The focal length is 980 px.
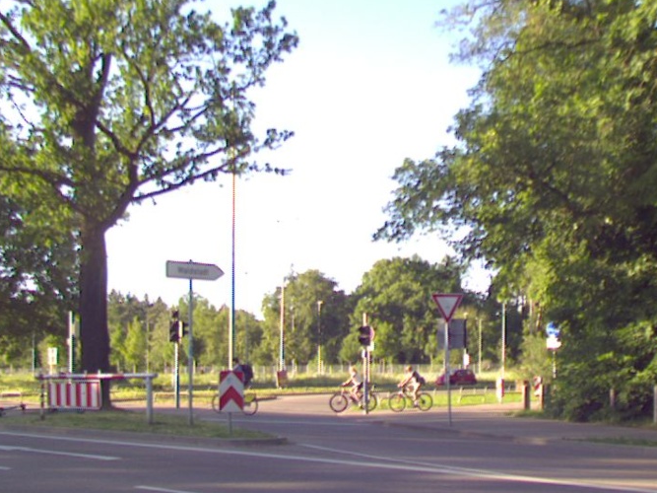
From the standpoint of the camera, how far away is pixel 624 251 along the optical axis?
1038 inches

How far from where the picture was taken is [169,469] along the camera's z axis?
1332cm

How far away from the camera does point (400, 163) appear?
24.3 metres

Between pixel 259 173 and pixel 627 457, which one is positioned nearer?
pixel 627 457

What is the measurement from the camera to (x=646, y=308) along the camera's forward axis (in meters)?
24.3

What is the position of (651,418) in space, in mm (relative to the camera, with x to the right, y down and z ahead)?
(7930, 4092, 23715)

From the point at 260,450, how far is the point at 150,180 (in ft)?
46.4

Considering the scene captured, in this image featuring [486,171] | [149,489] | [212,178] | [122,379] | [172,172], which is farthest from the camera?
[212,178]

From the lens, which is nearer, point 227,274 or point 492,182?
point 227,274

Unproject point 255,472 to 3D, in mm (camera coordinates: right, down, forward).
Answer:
(-973, 2942, 12962)

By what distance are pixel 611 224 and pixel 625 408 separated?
506 cm

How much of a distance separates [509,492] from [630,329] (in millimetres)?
14225

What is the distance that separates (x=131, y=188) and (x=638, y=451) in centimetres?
1703

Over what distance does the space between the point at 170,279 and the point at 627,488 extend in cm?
1104

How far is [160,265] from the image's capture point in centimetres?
1993

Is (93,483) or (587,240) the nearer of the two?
(93,483)

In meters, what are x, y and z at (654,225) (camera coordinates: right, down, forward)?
(8.35, -0.51, 25.26)

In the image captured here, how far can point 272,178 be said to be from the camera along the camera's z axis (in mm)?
32028

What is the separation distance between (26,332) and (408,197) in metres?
50.1

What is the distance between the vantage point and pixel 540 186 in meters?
23.9

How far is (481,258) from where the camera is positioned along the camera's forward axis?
26.7m

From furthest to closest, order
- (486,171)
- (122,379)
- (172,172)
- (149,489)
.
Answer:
1. (172,172)
2. (486,171)
3. (122,379)
4. (149,489)

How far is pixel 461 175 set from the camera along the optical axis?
2265 centimetres
